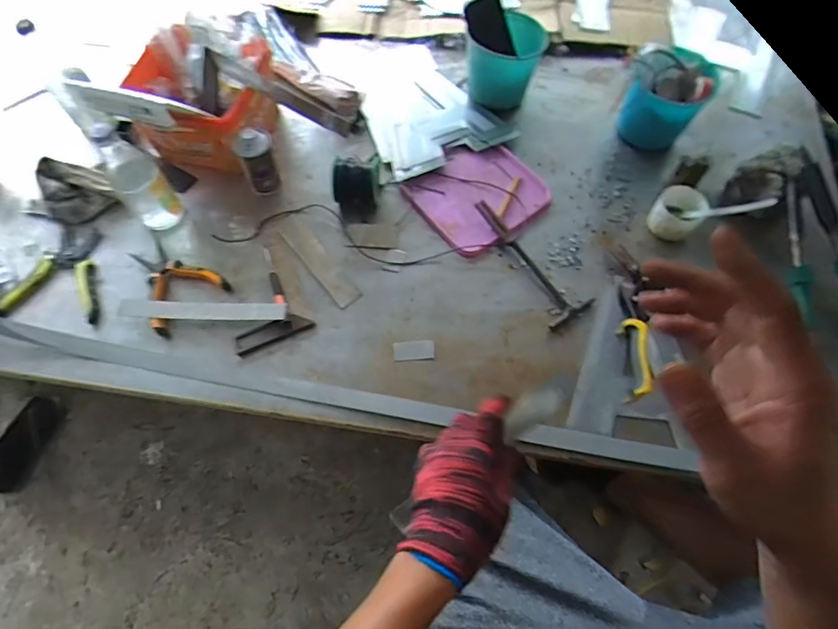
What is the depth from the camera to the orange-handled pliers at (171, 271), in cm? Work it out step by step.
Opposite edges: (128, 254), (232, 290)
Actual size parallel to the image plane ≈ 15.7 cm
Apparent size = √((232 − 128)² + (290 − 254)²) = 110 px
Focal length ≈ 490 px
Depth = focal length × actual size ÷ apparent size = 490 × 15.7 ÷ 110 = 69.9 cm
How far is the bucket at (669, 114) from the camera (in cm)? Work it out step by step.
Opposite edges: (679, 47), (652, 152)
Actual size parallel to the image plane ≈ 17.2 cm
Apparent size = √((679 − 652)² + (152 − 47)²) = 108 px
Depth = focal length × actual size ÷ apparent size = 490 × 17.2 ÷ 108 = 78.0 cm
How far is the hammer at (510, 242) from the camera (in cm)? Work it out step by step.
Opposite edges: (481, 200), (559, 328)
Actual size parallel to the image plane ≈ 22.1 cm
Apparent size = √((559 − 481)² + (328 − 200)²) = 150 px
Depth = focal length × actual size ÷ apparent size = 490 × 22.1 ÷ 150 = 72.2 cm
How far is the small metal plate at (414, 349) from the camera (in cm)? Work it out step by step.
Opposite edges: (393, 352), (435, 349)
Actual size parallel to the image plane ≈ 5.6 cm
Apparent size = √((435 − 393)² + (352 − 349)²) = 42 px
Depth = focal length × actual size ÷ apparent size = 490 × 5.6 ÷ 42 = 65.3 cm
